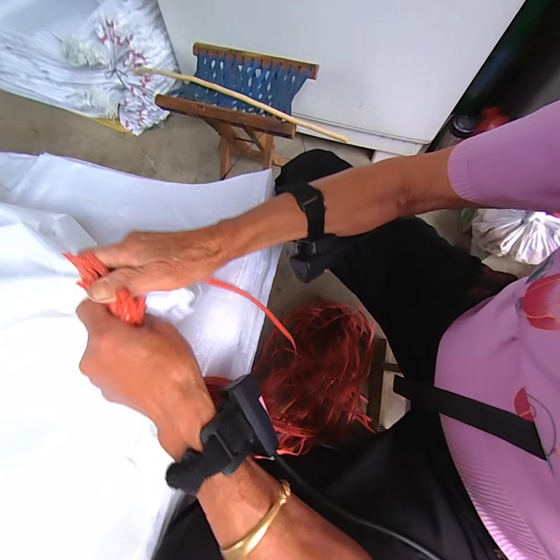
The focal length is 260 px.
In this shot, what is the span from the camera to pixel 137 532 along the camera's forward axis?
225mm

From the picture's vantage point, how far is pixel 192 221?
41.8cm

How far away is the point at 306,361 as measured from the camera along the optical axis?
24.24 inches

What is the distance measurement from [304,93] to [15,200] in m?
0.653

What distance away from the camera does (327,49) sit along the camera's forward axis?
1.642 feet

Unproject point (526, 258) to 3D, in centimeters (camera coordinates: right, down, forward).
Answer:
(59.5, -5.3, 62.0)

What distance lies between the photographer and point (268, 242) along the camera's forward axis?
0.272m

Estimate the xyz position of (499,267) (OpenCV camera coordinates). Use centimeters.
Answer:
(59.4, -3.4, 69.6)

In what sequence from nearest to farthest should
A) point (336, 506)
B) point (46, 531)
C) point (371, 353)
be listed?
point (336, 506), point (46, 531), point (371, 353)

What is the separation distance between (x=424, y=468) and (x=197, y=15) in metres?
0.925

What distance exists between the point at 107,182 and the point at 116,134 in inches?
25.46

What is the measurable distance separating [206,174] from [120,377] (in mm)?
793

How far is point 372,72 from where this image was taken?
0.578m

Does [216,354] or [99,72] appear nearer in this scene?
[216,354]

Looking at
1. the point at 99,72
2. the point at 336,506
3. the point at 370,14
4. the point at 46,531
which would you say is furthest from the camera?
the point at 99,72

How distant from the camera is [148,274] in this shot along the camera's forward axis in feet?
0.693

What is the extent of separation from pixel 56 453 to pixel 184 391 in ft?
1.012

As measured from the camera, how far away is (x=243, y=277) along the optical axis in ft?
1.066

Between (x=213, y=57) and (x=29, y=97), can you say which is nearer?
(x=213, y=57)

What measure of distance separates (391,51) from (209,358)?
0.713 meters

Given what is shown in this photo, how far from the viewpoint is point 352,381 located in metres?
0.616

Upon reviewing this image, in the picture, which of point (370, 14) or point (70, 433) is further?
point (370, 14)

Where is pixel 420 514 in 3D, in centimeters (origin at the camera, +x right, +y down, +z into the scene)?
(13.9, 23.1, 25.3)
